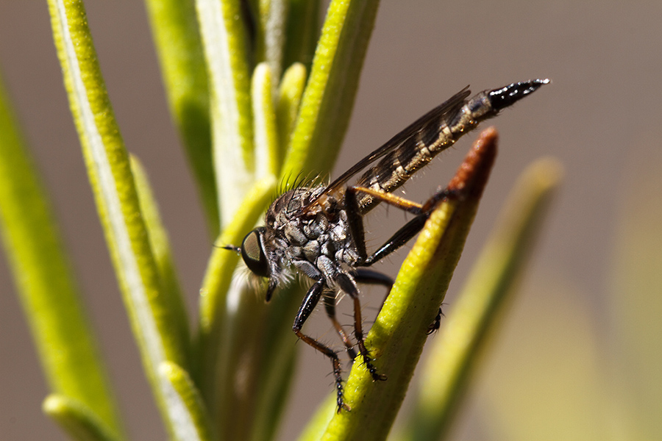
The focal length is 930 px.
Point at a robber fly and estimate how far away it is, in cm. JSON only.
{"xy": [342, 212], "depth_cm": 4.2}
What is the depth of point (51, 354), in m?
0.038
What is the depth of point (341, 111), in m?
0.034
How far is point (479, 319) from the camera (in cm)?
3.8
